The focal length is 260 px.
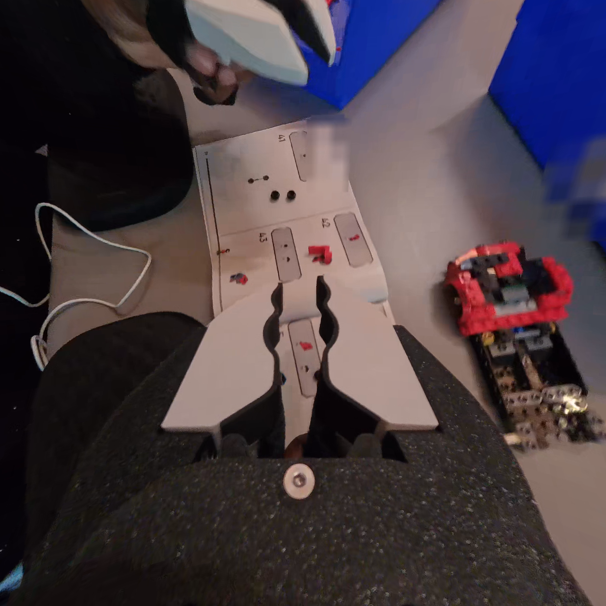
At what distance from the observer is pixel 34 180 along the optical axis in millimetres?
235

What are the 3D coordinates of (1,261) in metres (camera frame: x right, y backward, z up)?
(-0.235, -0.204, 0.033)

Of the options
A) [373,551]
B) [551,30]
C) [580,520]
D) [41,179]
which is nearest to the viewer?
[373,551]

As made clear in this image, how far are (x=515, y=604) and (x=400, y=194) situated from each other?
0.235 metres

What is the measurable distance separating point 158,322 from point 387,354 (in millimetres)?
169

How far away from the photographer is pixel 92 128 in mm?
237

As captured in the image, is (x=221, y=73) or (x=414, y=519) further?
(x=221, y=73)

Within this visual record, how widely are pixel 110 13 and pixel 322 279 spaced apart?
0.211 m

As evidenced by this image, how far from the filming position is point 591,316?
0.184m

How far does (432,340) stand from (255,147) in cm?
22.9

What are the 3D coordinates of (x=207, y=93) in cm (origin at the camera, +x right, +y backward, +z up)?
(-7.1, -19.5, 15.8)

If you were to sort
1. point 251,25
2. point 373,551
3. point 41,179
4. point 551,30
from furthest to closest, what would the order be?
1. point 41,179
2. point 551,30
3. point 251,25
4. point 373,551

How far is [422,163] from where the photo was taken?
8.98 inches

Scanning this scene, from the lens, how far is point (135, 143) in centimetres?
23.3

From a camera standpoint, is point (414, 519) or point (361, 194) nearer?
point (414, 519)

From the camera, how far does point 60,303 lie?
21.3 centimetres

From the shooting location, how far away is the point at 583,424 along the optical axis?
15.6cm

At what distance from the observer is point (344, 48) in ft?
0.616

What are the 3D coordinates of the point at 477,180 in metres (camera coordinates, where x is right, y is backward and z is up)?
(0.149, -0.220, 0.104)

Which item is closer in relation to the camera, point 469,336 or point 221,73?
point 221,73

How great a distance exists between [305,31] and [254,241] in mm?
128

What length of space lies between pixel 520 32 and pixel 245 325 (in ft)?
0.992

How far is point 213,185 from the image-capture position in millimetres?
236
